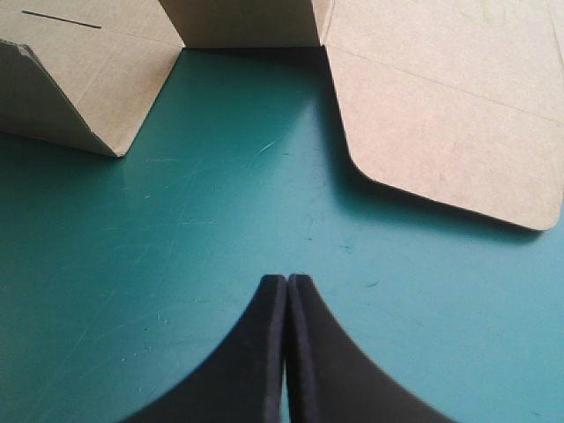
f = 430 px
Camera-to-pixel (17, 367) range?
183 mm
What distance separates pixel (307, 387) from the camera?
69 mm
Which would the camera see as farther away: pixel (323, 352) or pixel (144, 60)?
pixel (144, 60)
